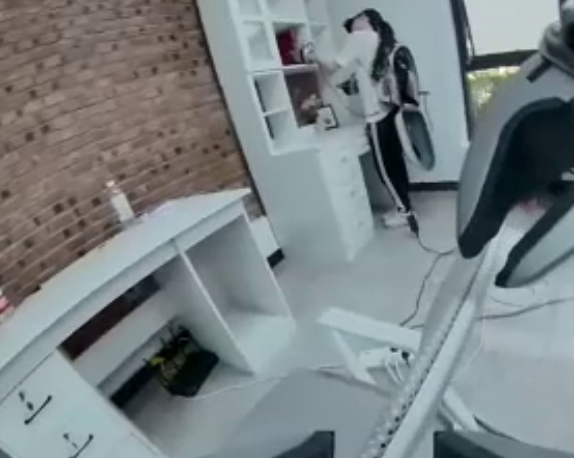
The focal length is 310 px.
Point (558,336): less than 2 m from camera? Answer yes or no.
yes
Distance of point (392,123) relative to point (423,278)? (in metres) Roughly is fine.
1.1
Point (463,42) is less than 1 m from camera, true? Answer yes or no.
no
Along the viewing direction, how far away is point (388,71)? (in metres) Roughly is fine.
1.9
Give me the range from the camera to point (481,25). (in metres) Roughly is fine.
2.2
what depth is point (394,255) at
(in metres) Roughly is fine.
1.9
